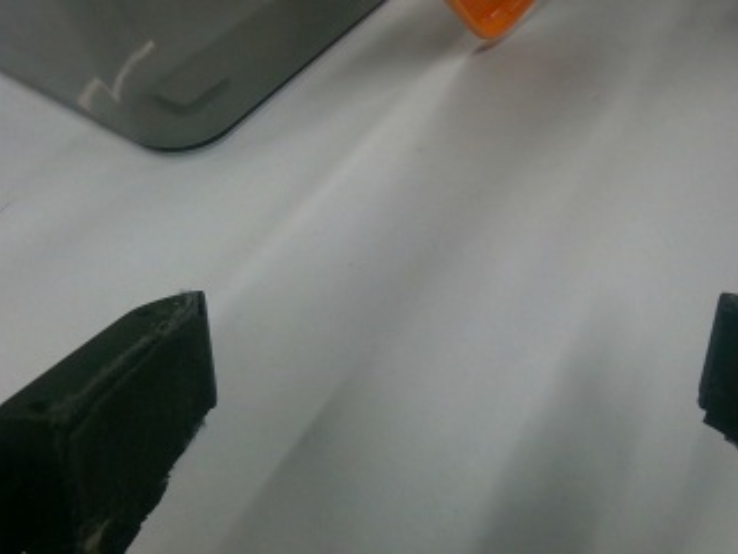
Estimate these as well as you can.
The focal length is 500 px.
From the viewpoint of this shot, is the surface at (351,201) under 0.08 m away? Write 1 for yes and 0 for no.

0

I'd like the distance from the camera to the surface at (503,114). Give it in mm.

Depth: 180 mm.

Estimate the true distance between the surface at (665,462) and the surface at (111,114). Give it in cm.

That's roughly 20.6 cm.

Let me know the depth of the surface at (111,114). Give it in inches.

7.3 in or so.

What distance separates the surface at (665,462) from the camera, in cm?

About 11.4 cm.

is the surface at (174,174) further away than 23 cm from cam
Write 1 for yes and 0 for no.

0

